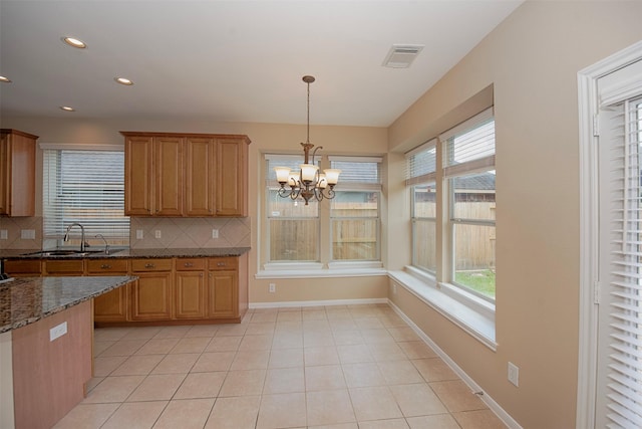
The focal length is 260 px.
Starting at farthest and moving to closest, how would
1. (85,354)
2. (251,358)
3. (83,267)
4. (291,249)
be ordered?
(291,249), (83,267), (251,358), (85,354)

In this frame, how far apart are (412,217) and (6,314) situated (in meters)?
4.23

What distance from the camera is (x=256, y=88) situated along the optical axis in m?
2.91

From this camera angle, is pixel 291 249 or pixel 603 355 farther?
pixel 291 249

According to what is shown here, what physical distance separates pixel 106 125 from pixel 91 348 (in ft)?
10.4

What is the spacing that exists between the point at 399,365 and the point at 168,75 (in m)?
3.64

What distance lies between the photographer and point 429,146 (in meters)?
3.45

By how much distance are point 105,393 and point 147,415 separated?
0.55 meters

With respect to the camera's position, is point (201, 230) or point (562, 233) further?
point (201, 230)

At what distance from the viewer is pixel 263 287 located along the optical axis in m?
4.05

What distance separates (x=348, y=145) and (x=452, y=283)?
2428mm

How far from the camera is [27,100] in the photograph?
10.5 feet

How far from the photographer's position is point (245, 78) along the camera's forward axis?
2691 mm

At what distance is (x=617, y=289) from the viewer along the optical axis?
125cm

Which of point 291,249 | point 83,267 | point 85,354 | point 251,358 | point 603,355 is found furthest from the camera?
point 291,249

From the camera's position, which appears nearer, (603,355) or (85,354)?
(603,355)

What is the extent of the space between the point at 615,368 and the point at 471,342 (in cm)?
104

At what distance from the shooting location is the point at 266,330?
3318 millimetres

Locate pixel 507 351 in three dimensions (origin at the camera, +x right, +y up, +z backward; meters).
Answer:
(1.29, -0.95, -1.83)

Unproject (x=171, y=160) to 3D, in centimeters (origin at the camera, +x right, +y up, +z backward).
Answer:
(-201, 73, -355)

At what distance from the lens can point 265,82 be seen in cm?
277

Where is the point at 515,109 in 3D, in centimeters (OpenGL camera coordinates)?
(129, 70, -176)

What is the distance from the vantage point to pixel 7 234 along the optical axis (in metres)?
3.72
